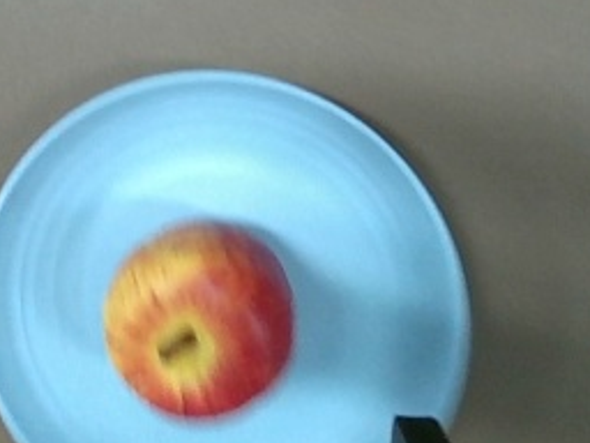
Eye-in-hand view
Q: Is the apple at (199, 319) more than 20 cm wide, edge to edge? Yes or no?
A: no
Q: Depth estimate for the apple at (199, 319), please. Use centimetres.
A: 32 cm
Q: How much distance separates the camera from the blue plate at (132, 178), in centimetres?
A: 38 cm
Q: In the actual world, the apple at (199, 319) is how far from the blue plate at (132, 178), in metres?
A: 0.08 m
